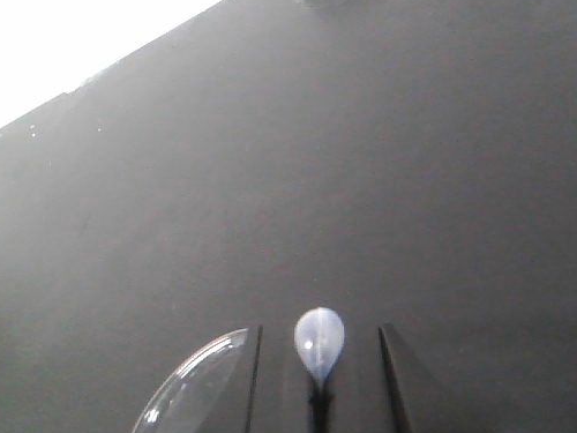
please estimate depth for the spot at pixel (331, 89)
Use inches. 16.6 in, roughly.
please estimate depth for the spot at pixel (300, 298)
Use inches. 12.2 in, roughly.
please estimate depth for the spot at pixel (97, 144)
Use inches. 25.9 in, roughly.
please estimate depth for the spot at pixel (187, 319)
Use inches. 14.2 in, roughly.
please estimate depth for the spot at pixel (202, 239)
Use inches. 16.0 in, roughly.
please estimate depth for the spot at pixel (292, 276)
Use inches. 12.8 in, roughly.
